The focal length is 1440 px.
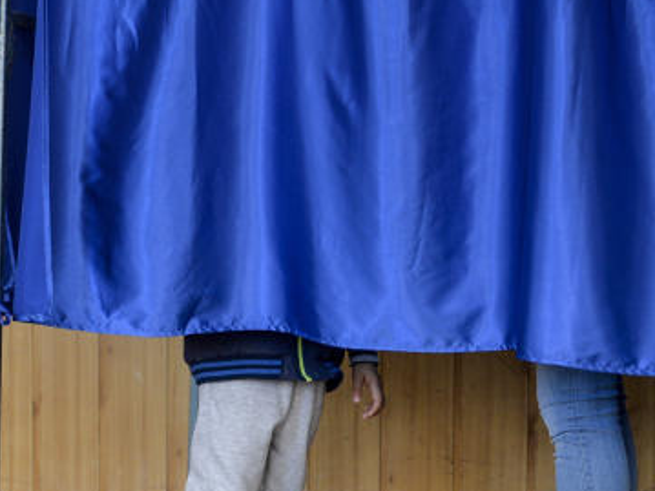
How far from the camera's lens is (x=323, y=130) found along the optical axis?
2.00 metres

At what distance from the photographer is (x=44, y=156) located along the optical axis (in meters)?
2.06

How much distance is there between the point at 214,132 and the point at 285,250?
196 mm

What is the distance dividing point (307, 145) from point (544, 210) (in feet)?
1.08

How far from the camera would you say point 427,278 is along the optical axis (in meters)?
1.98

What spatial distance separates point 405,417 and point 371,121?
951 mm

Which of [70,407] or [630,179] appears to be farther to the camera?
[70,407]

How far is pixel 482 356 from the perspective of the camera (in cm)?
279

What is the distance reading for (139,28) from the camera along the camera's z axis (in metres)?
2.02

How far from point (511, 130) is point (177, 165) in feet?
1.49

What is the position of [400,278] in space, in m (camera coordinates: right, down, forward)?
(0.10, 0.04, 1.98)

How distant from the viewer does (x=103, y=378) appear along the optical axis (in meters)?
2.86

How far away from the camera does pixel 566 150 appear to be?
6.27 ft

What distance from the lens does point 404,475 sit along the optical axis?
281 cm

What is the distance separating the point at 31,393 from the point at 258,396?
0.93 meters

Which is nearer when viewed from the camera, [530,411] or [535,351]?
[535,351]

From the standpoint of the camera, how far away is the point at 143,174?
6.65 feet

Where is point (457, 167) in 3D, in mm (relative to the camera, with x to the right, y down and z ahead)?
(171, -106, 1979)

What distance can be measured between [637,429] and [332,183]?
3.40 ft

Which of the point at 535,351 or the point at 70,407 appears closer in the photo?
the point at 535,351

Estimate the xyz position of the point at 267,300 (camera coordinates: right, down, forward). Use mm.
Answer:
(-83, 75, 1987)
